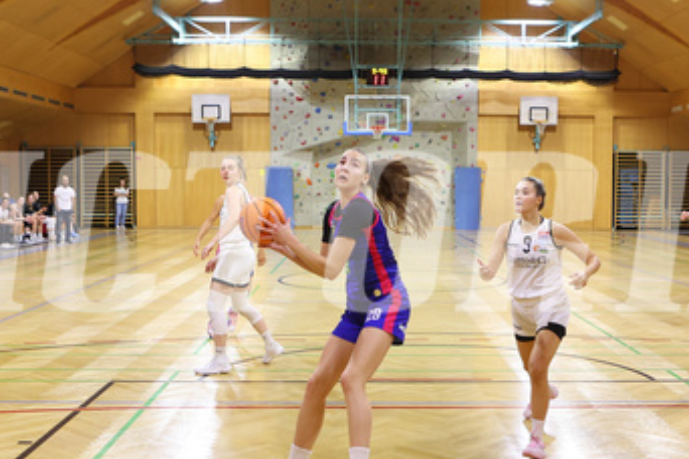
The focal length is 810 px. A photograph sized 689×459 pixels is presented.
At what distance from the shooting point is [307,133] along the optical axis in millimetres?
26093

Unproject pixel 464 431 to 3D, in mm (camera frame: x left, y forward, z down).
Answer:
(-811, 5405, 1363)

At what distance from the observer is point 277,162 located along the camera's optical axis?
1024 inches

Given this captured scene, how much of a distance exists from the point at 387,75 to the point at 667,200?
10.4 m

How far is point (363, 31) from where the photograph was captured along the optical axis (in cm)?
2616

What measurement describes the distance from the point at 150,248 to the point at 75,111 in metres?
8.88

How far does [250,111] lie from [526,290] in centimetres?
2192

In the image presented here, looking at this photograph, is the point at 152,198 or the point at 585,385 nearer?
the point at 585,385

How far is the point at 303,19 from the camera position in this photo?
75.8ft

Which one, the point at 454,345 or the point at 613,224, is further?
the point at 613,224

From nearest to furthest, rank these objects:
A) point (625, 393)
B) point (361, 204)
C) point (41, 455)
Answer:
point (361, 204) < point (41, 455) < point (625, 393)

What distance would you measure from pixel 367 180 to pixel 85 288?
364 inches

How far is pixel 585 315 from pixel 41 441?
706 centimetres

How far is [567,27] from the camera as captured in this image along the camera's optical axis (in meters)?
25.0

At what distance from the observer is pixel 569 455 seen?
4.87 meters

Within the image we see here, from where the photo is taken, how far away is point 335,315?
10299 mm

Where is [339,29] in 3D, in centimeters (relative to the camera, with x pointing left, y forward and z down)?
(13, 2610, -641)

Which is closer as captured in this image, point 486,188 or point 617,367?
point 617,367

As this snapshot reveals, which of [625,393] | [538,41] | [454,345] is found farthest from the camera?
[538,41]

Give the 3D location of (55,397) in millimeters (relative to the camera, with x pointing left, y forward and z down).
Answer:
(2220, 6380, 1299)

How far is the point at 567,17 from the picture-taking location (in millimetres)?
24797

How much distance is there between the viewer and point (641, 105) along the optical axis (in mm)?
26391

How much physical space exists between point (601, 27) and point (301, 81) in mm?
9518
